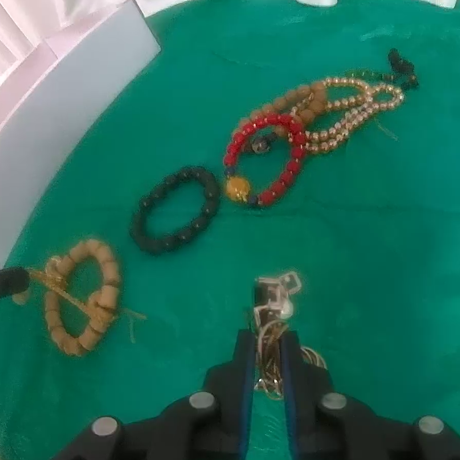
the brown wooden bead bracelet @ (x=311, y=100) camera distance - 23.2 centimeters
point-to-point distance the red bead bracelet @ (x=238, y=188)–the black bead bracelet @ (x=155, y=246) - 7.3 centimeters
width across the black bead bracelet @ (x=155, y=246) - 7.8 centimeters
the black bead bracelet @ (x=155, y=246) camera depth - 22.1 centimeters
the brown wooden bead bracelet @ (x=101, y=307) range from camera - 21.0 centimeters
